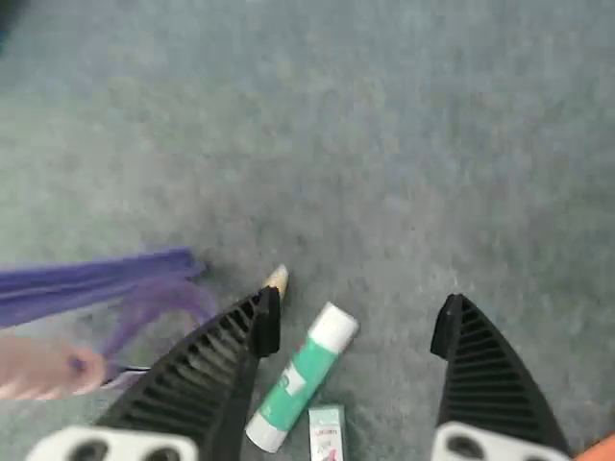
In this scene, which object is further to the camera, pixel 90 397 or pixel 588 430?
pixel 90 397

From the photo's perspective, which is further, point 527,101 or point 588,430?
point 527,101

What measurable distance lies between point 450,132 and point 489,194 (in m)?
0.047

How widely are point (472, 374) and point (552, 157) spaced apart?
0.192 metres

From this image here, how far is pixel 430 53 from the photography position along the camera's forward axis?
28.8 cm

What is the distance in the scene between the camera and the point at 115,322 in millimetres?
281

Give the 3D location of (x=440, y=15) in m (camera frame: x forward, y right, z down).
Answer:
(0.297, 0.085, -0.147)

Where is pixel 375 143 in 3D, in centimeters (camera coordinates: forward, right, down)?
(27.5, 3.7, -5.6)

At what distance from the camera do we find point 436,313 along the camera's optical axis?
0.230 meters

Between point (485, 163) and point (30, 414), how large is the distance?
0.323 meters

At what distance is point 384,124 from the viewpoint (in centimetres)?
27.8

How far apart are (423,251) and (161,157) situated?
0.201 meters

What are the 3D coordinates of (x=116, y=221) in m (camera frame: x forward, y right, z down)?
(0.309, -0.142, -0.007)

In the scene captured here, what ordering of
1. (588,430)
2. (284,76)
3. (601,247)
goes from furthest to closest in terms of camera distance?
(284,76) > (601,247) > (588,430)

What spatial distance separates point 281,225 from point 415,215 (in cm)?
8.3

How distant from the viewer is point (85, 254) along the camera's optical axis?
307mm

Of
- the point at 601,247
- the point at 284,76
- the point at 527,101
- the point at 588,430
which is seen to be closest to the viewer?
the point at 588,430

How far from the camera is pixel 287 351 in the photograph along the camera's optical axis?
0.245m

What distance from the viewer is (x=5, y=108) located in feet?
1.279

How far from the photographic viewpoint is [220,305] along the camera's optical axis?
26.5 centimetres

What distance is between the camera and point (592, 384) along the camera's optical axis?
201 millimetres

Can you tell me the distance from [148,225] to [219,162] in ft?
0.215

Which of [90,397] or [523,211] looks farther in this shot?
[90,397]
